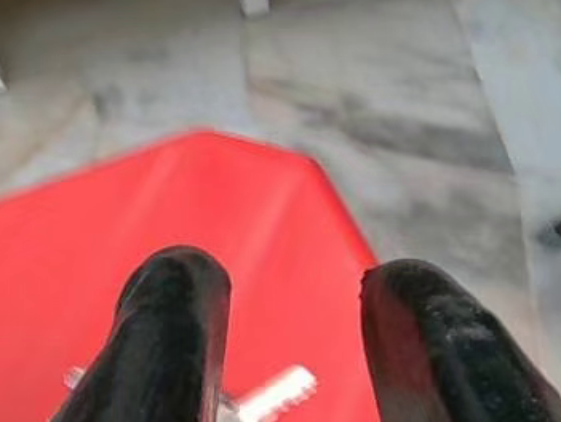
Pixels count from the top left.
**Question:** So how far away from us is the surface at (400,224) in this picture, in inches?
**Answer:** approximately 30.1 inches

**Question:** How far away from the viewer does the surface at (408,230) sit, in inches?
**Answer:** approximately 29.9 inches

**Question:** For this image, is the camera closer to the surface at (513,29) or not, when compared with the surface at (261,394)? (yes/no)
**Answer:** no

**Question:** How much distance lies between the surface at (513,29) and the surface at (408,230), point to point, in inches?
**Answer:** approximately 14.8 inches

**Question:** Work out which of the surface at (59,278) and the surface at (494,405) is closer to the camera.
**Answer:** the surface at (494,405)

**Question:** In this picture, how far from the camera is the surface at (469,42), in inches?
**Answer:** approximately 36.4 inches

**Question:** What's the distance between the surface at (261,394) and the surface at (59,278), in inches?
**Answer:** approximately 3.4 inches

**Question:** what is distance between the surface at (469,42) and the surface at (494,405)
Report lengths in inches.
**Answer:** approximately 36.7 inches

